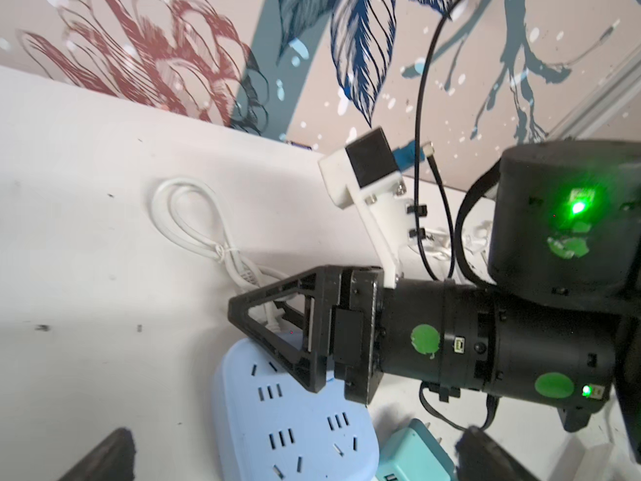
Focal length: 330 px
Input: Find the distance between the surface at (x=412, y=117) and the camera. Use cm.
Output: Maybe 57.6 centimeters.
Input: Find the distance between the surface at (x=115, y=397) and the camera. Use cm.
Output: Maybe 17.9 centimeters.
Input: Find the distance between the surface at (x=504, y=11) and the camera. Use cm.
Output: Maybe 49.7 centimeters.
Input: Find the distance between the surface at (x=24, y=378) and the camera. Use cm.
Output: Maybe 16.3 centimeters.
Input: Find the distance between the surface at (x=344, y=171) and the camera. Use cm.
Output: Maybe 21.4 centimeters.
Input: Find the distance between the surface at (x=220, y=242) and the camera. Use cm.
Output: Maybe 29.6 centimeters.
